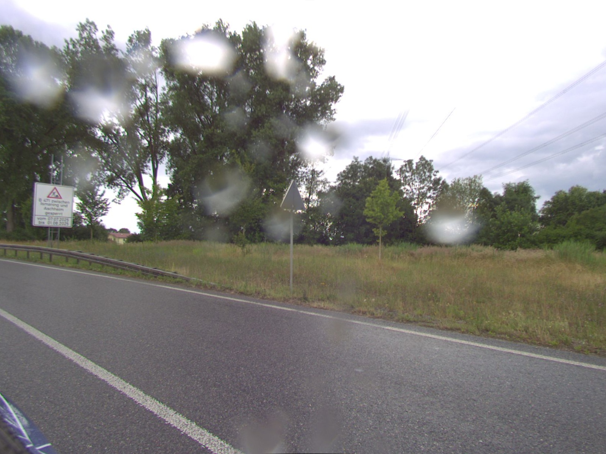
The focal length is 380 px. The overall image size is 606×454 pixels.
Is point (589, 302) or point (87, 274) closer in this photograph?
point (589, 302)

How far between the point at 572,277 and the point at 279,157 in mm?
38157

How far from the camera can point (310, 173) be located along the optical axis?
5639 centimetres

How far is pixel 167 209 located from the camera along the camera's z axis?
30.0 meters

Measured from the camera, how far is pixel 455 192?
39.2 m

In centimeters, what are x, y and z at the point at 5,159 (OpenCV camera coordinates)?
(-3580, -788, 4640)

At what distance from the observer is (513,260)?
20.0m

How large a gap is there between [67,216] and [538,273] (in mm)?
26239

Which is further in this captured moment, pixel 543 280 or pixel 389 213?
pixel 389 213

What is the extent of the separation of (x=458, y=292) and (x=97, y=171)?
64180 mm

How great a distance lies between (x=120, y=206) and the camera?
187 ft

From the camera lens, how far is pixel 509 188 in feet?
133

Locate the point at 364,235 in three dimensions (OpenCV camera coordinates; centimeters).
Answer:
(666, 90, 4080)

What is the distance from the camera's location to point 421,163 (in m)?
38.1

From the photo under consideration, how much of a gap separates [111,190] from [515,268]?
5537cm

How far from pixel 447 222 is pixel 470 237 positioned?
4965 mm

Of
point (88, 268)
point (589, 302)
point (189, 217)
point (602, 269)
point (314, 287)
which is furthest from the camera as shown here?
point (189, 217)

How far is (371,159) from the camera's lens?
46.6 meters

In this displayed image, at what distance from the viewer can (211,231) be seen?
4952 centimetres

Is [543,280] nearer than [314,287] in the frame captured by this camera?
No

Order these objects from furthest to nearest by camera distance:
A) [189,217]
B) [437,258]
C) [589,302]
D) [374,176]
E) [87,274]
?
1. [189,217]
2. [374,176]
3. [437,258]
4. [87,274]
5. [589,302]

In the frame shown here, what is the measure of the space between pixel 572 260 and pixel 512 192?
23.7 metres

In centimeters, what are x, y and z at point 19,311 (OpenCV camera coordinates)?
(-532, 154, 723)
